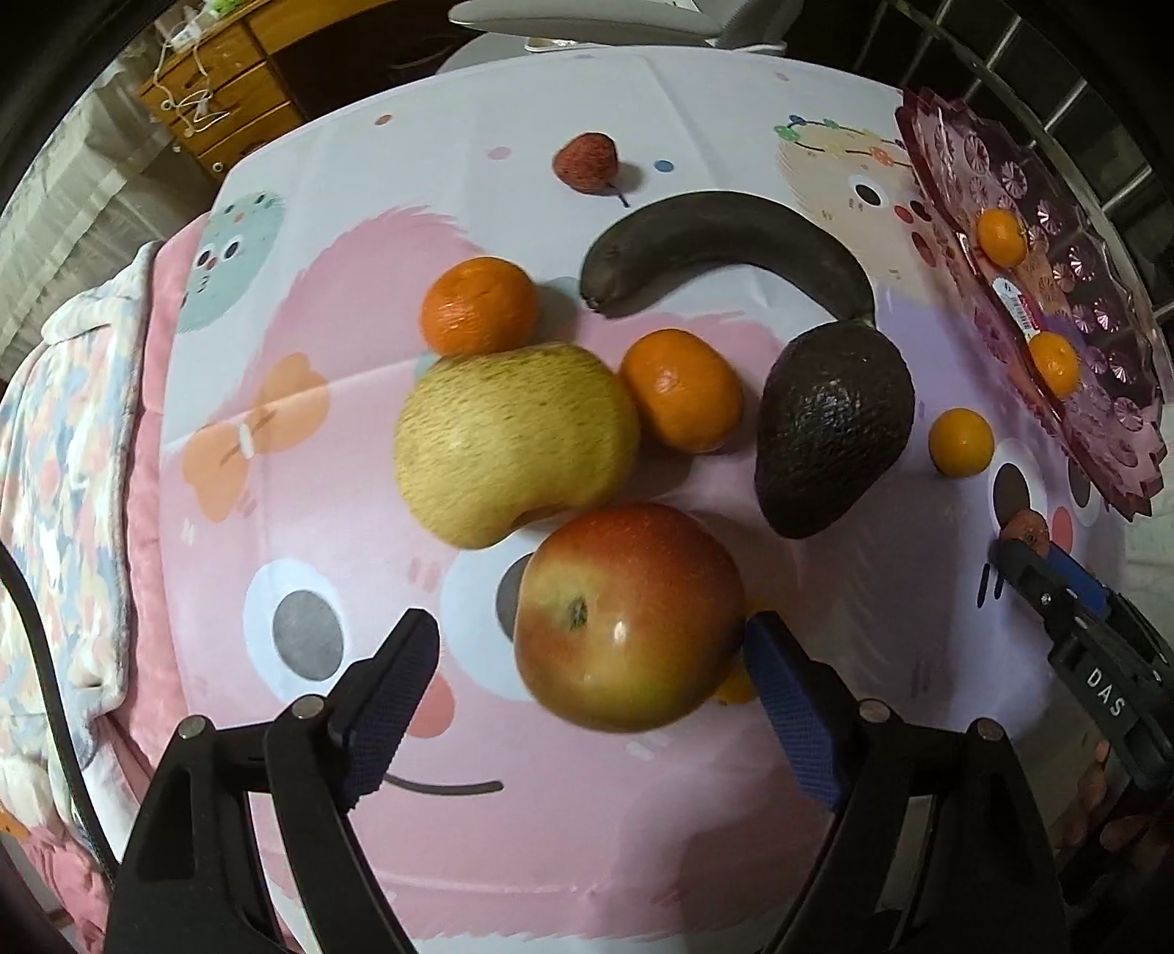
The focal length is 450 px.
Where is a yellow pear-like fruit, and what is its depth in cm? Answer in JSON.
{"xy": [513, 439], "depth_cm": 10.5}
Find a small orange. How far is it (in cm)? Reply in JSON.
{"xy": [733, 690], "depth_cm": 13.3}
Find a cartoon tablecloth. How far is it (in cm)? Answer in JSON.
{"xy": [558, 830], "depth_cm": 15.2}
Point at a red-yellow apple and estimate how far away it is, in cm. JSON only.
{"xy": [626, 618], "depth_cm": 10.0}
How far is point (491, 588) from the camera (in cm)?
16.5
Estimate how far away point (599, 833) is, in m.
0.151
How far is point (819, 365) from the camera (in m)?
0.124
